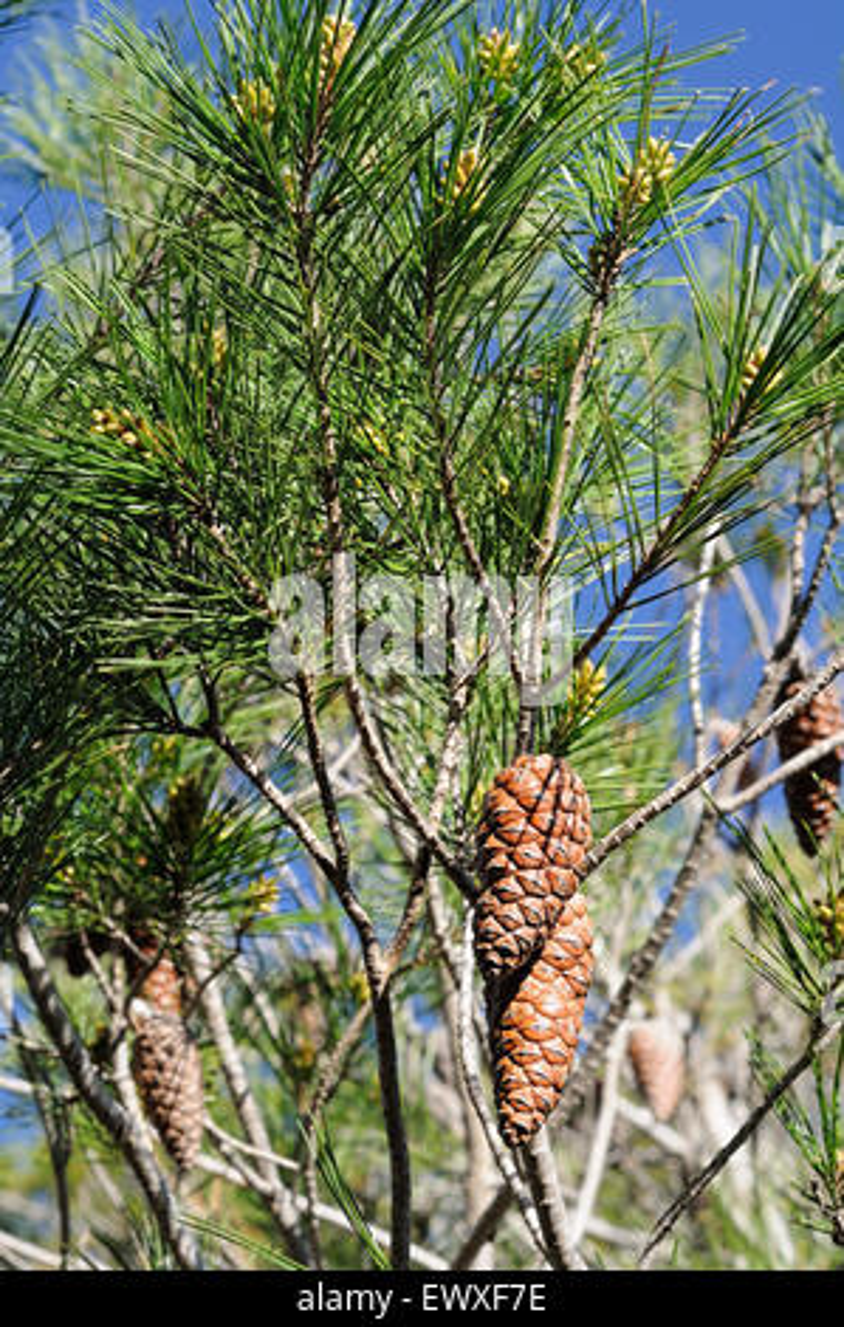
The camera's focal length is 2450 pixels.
Straight-line distance, the spot at [1, 735] to the large brown pine cone at [540, 1023]?
A: 68.5 cm B: 120.3 cm C: 39.0 cm D: 22.2 cm
D: 22.2 cm
Find the depth of the large brown pine cone at [540, 1023].
A: 80.7 cm B: 163.5 cm
A: 80.7 cm
At what distance from the camera does the spot at [1, 735] appear?
A: 87.7 cm B: 52.6 cm C: 31.6 cm
A: 87.7 cm
How far does the spot at [311, 266] lie from the point of view of this shot?
A: 43.9 cm B: 83.4 cm
B: 83.4 cm
How far off is the spot at [213, 464] from whoever took this picture?
A: 57.0 cm B: 129.1 cm C: 37.9 cm D: 85.8 cm
D: 85.8 cm
Based on this photo, what's the distance between the spot at [311, 266] and the spot at [822, 935]?
A: 14.8 cm B: 32.3 cm
B: 32.3 cm
Along the viewing direction, how far away is the spot at [822, 935]?
A: 34.6 cm B: 154.2 cm C: 56.9 cm D: 93.7 cm
D: 93.7 cm
